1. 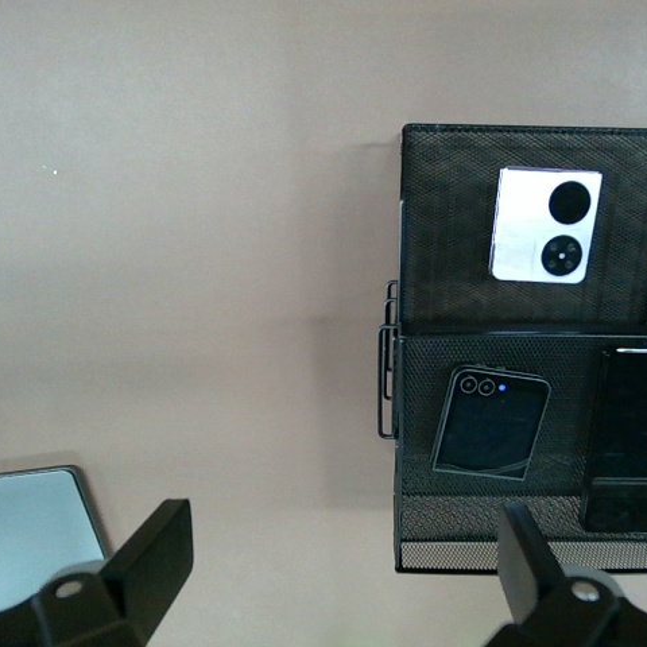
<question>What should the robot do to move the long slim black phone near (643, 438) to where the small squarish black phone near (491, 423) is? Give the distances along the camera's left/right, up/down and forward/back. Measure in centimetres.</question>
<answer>Left 11.8cm, up 1.4cm, back 1.2cm</answer>
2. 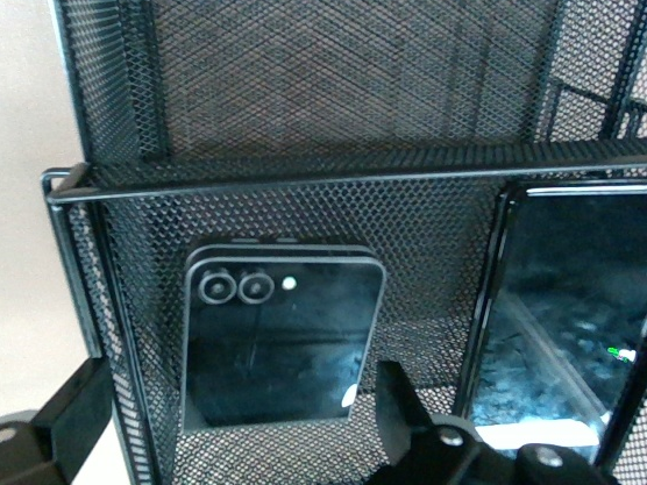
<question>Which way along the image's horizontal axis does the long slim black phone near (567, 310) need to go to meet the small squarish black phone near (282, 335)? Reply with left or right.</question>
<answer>Left</answer>
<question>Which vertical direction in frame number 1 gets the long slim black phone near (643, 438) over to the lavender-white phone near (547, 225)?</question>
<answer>Up</answer>
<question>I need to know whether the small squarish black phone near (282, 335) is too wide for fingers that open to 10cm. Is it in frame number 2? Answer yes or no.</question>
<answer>No</answer>
